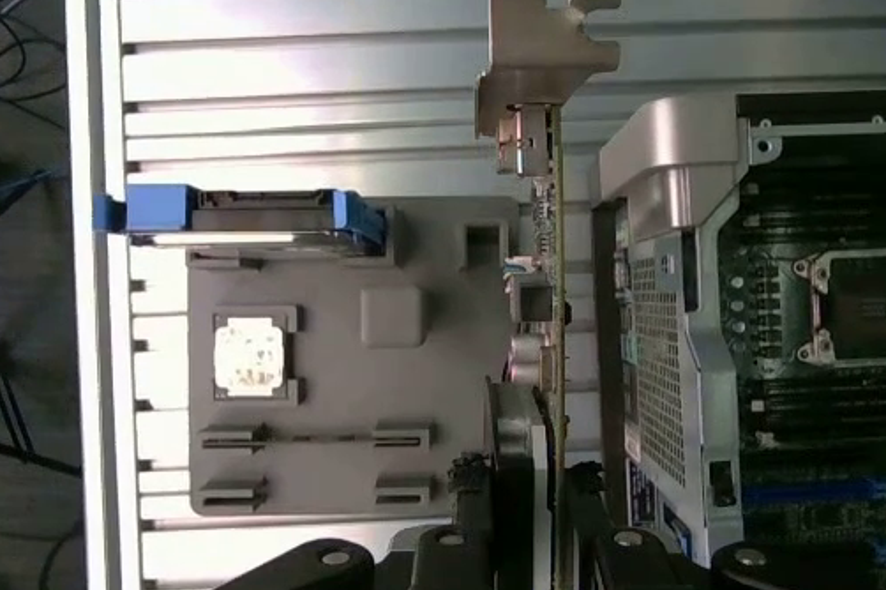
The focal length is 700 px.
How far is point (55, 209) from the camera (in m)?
1.281
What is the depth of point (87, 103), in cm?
46.2
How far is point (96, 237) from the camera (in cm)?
46.1
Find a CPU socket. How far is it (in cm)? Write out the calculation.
Pixel: (870, 295)
Edge pixels: (865, 249), (870, 366)
Apparent span = √((870 - 865)² + (366 - 249)²) = 117 px
Actual span ≈ 7.5 cm
Distance from the camera = focal length × actual span / apparent span = 700 × 7.5 / 117 = 44.9 cm
